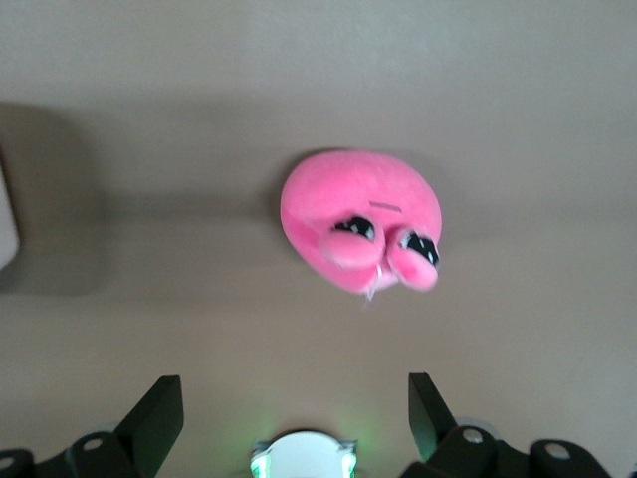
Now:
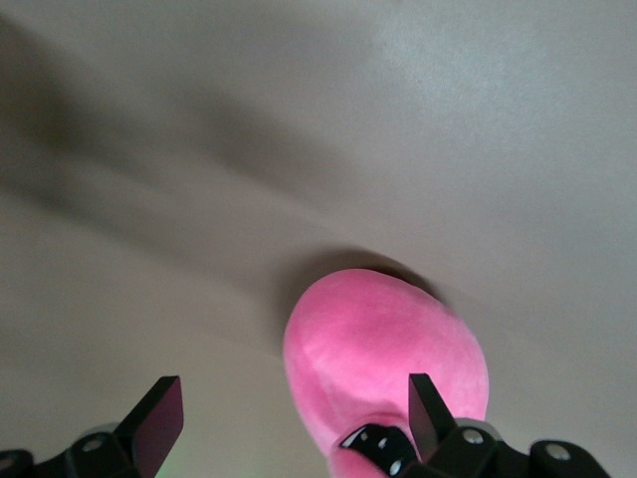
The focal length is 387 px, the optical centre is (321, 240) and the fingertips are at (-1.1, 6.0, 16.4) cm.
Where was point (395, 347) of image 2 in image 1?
[339, 177]
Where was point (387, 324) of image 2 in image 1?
[330, 169]
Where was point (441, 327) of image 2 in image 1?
[368, 157]
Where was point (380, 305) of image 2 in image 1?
[323, 163]
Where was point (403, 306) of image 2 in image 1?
[338, 157]
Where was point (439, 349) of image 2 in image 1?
[370, 168]
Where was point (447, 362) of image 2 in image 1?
[379, 175]
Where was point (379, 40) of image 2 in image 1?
[248, 7]
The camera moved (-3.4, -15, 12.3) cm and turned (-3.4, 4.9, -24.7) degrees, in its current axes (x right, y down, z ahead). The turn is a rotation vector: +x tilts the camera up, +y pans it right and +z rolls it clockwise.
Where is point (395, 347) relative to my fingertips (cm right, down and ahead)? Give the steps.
Match in image 1: (339, 177)
Lens distortion: small
With the camera's turn undone = (339, 177) rotated by (3.4, -4.9, 24.7) degrees = (337, 161)
Shift in y = 161 − 347 = -186 px
Pixels from centre = 161 − 240 = -79 px
Depth = (focal length × move down − pixels from centre × move ahead) / shift = (387 × (-15) − (-79) × 12.3) / (-186) = (-5805 − (-971.7)) / (-186) = -4833.3 / (-186) = 26.0 cm
Right of the camera = (x − centre x) × depth / focal length = (395 − 321) × 26.0 / 387 = 5.0 cm
Down from the camera = (y − centre y) × depth / focal length = (347 − 240) × 26.0 / 387 = 7.2 cm
From the fingertips = (right, down, depth) − fingertips = (5.0, 7.2, 26.0) − (-1.1, 6.0, 16.4) = (6.1, 1.2, 9.6) cm
Between the fingers? no
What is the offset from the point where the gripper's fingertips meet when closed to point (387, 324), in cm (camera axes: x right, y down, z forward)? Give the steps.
Match in image 1: (330, 169)
Lens distortion: small
With the camera's turn undone = (330, 169) rotated by (3.4, -4.9, 24.7) degrees = (332, 149)
Shift in y = 149 − 324 = -175 px
Pixels from centre = 149 − 240 = -91 px
Depth = (focal length × move down − pixels from centre × move ahead) / shift = (387 × (-15) − (-91) × 12.3) / (-175) = (-5805 − (-1119.3)) / (-175) = -4685.7 / (-175) = 26.8 cm
Right of the camera = (x − centre x) × depth / focal length = (387 − 321) × 26.8 / 387 = 4.6 cm
Down from the camera = (y − centre y) × depth / focal length = (324 − 240) × 26.8 / 387 = 5.8 cm
From the fingertips = (right, down, depth) − fingertips = (4.6, 5.8, 26.8) − (-1.1, 6.0, 16.4) = (5.7, -0.2, 10.4) cm
Between the fingers? no
